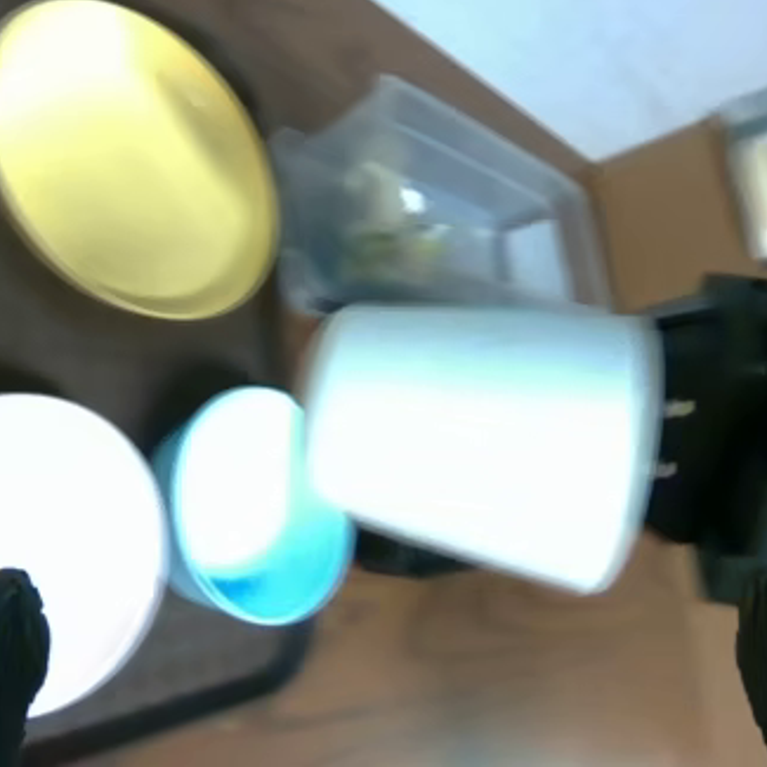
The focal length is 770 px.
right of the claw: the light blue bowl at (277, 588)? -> No
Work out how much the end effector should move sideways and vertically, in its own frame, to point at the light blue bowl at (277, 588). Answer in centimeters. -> Left 5.9 centimeters, down 22.9 centimeters
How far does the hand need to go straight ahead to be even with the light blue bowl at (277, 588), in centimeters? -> Around 24.3 centimeters
